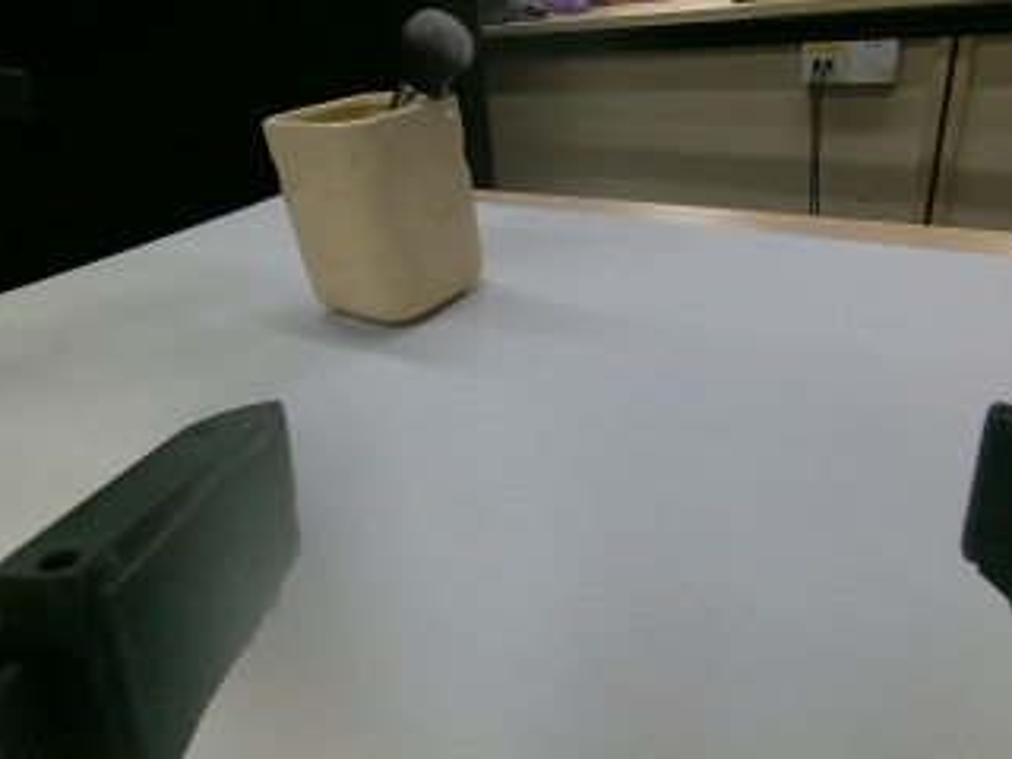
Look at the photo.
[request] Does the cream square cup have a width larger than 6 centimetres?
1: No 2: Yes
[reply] 2
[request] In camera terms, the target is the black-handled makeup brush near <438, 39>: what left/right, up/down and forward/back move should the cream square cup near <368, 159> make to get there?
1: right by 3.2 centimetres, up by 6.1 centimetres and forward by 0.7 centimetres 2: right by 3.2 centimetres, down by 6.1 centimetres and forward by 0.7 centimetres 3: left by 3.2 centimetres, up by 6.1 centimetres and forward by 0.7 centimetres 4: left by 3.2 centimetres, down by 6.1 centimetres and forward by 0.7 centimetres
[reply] 1
